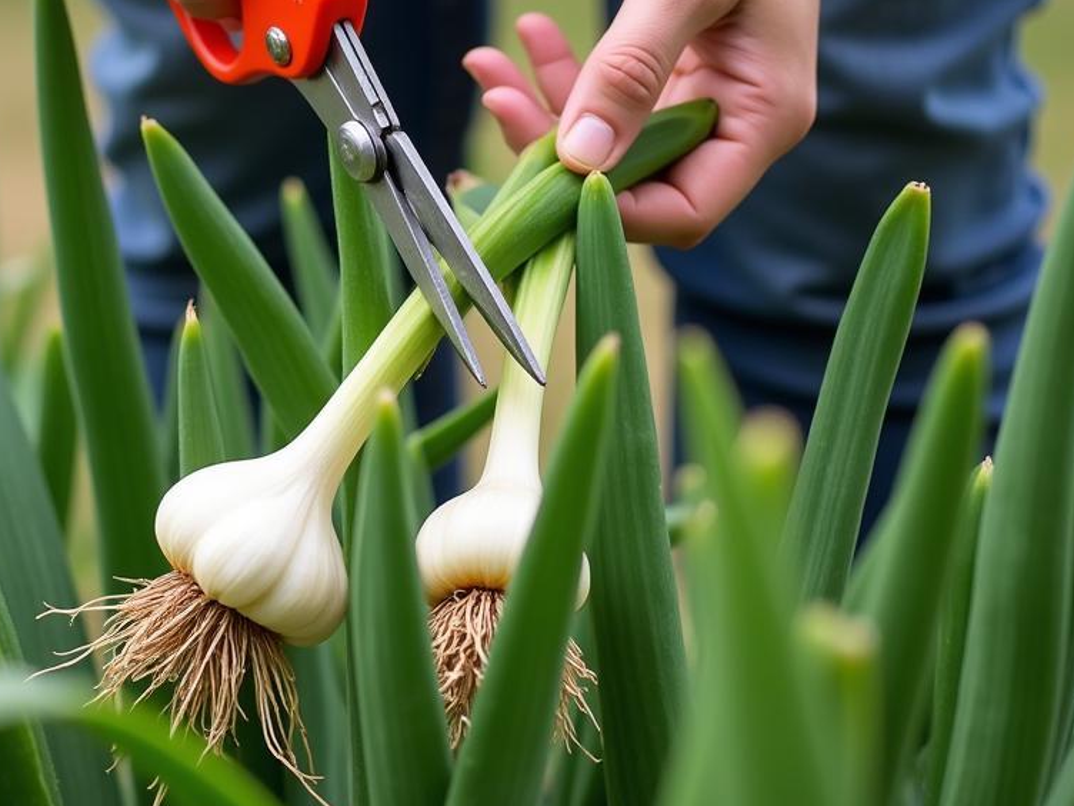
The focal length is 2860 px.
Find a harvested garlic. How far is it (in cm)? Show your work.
Position in the image: (500, 520)
Endpoints: (457, 740), (540, 253)
Size in the image = √((540 − 457)² + (740 − 253)²) = 494 px
Actual size ≈ 13.0 cm
Distance from the camera = focal length × actual size / size in the image = 2860 × 13.0 / 494 = 75.3 cm
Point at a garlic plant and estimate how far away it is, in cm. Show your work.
Position in the image: (244, 576)
Endpoints: (174, 726), (376, 343)
Size in the image = √((376 − 174)² + (726 − 343)²) = 433 px
Actual size ≈ 11.4 cm
Distance from the camera = focal length × actual size / size in the image = 2860 × 11.4 / 433 = 75.3 cm
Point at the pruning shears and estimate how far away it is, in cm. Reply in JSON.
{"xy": [336, 77], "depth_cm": 86.4}
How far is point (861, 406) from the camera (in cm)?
76.4
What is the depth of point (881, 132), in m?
1.183
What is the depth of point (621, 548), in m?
0.737
